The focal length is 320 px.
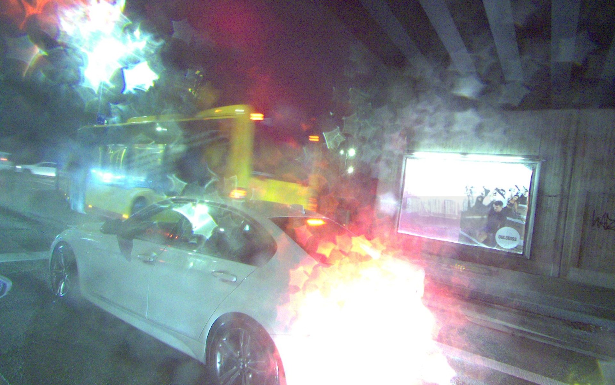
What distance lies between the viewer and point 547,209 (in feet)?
29.4

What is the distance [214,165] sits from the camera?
20.6 feet

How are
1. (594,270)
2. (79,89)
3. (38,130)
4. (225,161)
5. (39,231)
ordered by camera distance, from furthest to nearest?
(38,130) → (79,89) → (594,270) → (39,231) → (225,161)

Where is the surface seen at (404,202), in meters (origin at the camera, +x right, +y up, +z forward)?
(3.25, -0.06, 10.78)

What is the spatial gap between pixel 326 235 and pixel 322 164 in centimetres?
463

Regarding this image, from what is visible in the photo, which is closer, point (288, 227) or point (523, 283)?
point (288, 227)

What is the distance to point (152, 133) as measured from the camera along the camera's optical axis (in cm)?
738

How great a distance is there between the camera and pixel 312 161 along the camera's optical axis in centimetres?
712

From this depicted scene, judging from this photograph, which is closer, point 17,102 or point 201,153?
point 201,153

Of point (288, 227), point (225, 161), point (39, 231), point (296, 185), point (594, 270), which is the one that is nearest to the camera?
point (288, 227)

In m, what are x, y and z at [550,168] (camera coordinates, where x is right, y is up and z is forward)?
(6.84, 0.89, 8.95)

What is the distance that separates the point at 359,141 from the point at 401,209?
2732cm

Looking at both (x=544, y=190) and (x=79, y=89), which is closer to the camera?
(x=544, y=190)

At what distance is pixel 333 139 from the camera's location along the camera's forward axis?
124 ft

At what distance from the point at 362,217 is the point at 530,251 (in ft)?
19.8

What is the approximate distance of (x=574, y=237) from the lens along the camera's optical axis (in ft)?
28.3

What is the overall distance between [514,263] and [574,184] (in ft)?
8.50

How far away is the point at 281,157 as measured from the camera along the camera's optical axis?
623cm

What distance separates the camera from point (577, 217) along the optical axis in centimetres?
864

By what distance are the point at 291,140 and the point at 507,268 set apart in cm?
751

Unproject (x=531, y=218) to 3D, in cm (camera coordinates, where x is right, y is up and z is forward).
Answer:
(633, -47, 899)

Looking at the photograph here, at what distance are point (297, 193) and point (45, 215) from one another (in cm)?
815

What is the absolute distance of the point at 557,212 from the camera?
29.0 feet
